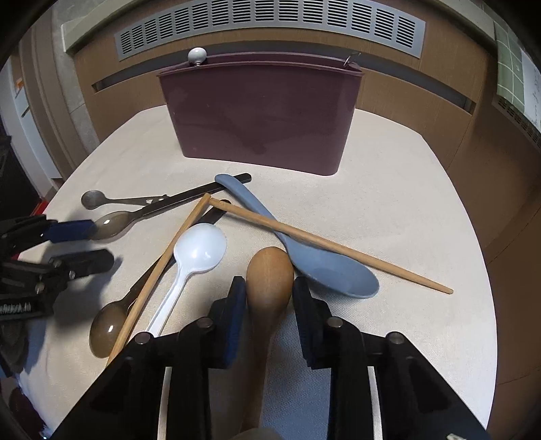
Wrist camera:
From the look of it, the cream table at pixel 406,209 is 17.1 cm from the camera.
From the look of it, pixel 402,244 is 14.7 cm from the camera.
From the look of it, the maroon utensil holder at pixel 260,114 is 16.3 cm from the camera.
